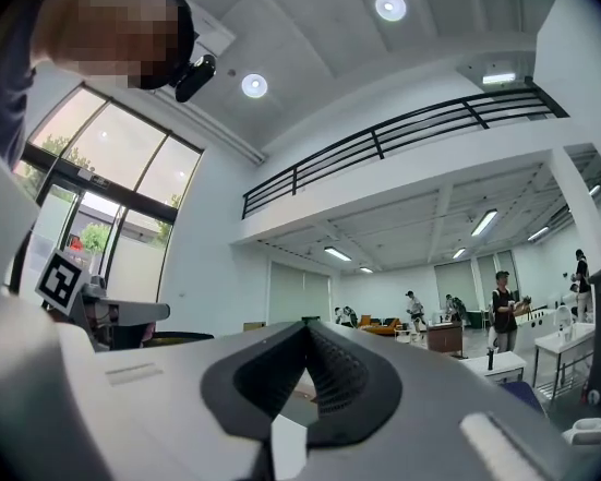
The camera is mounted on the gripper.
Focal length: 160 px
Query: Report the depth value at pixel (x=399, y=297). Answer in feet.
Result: 15.7 ft
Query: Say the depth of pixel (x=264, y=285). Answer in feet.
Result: 12.8 ft
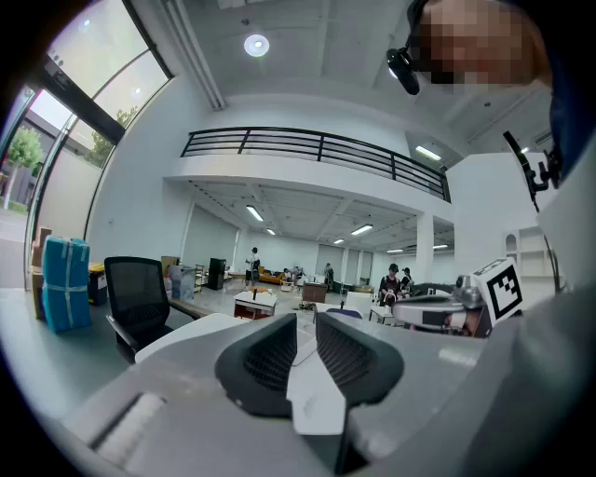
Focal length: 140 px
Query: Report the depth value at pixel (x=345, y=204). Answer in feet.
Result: 8.8 ft
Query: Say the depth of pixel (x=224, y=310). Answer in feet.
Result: 9.3 ft
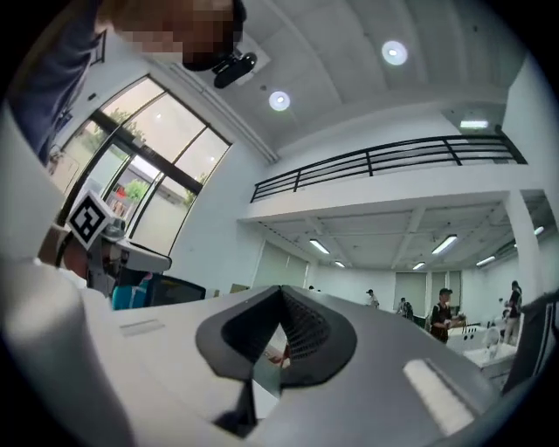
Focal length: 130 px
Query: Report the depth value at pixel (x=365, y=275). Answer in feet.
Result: 16.1 ft
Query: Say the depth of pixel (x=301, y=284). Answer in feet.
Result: 18.8 ft
